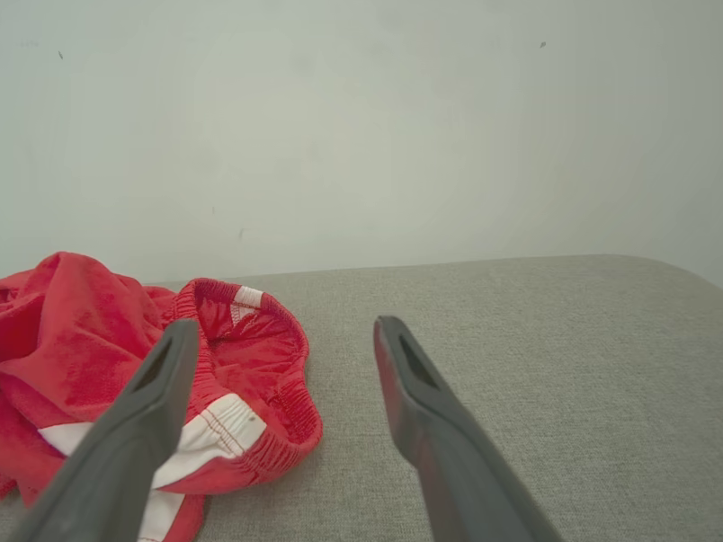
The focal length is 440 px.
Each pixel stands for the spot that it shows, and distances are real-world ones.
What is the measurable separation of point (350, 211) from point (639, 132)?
380 mm

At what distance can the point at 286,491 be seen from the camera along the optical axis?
0.205 m

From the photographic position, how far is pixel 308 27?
54.6 centimetres

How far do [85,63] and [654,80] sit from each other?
70.5 centimetres

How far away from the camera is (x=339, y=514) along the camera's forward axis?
0.195 m

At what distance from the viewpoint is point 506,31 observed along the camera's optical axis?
1.861 feet

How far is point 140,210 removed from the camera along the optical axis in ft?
1.958

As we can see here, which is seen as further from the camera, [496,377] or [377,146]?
[377,146]

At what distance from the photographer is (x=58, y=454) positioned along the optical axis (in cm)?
16.6

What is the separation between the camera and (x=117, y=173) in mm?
577

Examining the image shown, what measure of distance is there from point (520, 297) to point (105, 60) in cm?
55.6

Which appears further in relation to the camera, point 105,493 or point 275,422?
point 275,422

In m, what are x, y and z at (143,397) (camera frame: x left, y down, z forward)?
(0.042, 0.024, 0.077)

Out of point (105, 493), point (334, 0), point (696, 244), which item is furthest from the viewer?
point (696, 244)

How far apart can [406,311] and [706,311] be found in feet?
0.792

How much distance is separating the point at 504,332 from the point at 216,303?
0.700 feet

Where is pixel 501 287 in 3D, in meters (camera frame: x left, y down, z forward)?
(-0.125, 0.016, 0.414)

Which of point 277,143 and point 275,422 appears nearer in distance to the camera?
point 275,422

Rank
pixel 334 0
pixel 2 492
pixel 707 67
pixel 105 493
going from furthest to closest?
1. pixel 707 67
2. pixel 334 0
3. pixel 2 492
4. pixel 105 493

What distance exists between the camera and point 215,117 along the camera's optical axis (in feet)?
1.859

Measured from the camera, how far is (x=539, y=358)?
1.004 ft

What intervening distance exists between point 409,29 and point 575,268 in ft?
1.103

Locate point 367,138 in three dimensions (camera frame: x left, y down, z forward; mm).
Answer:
(-5, -170, 593)
